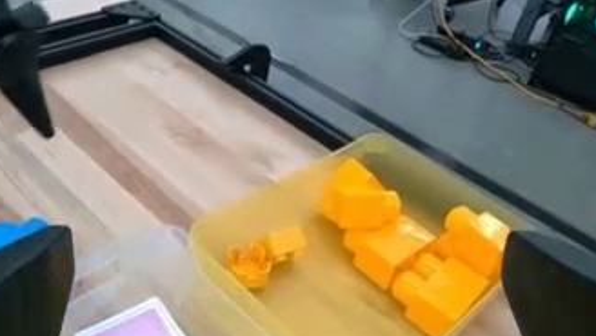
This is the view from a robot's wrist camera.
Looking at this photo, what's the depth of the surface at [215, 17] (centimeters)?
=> 295.0 cm.
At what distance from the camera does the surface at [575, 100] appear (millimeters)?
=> 2864 mm.
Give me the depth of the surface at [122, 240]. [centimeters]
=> 51.2 cm.
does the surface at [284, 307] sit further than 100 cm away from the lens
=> Nope.
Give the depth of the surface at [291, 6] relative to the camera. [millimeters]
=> 3210 mm.
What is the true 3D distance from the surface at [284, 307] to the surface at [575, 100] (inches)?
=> 107.5 in.
